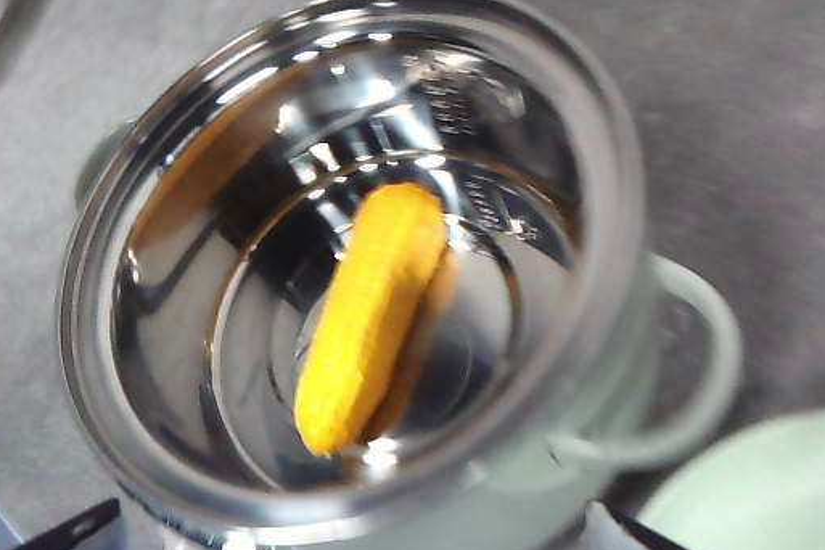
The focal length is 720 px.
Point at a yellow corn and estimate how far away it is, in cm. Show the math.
Pixel: (367, 317)
Edge pixels: (318, 454), (419, 186)
Apparent span = √((419 − 318)² + (454 − 186)²) = 286 px
True span ≈ 13.0 cm
Depth = focal length × true span / apparent span = 720 × 13.0 / 286 = 32.7 cm
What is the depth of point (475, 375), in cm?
33.4
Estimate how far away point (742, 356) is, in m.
0.334
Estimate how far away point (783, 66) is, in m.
0.380
